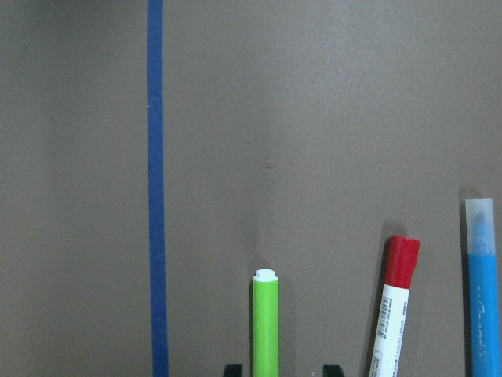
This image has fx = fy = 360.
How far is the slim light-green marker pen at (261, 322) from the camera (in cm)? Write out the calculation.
Actual span ≈ 1.6 cm
Endpoints: (252, 322), (278, 322)
Apparent span = 278 − 252 = 26 px
Depth = focal length × actual span / apparent span = 360 × 1.6 / 26 = 22.2 cm
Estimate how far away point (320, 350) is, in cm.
23.0
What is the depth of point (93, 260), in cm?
23.5
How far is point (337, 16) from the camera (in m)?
0.245
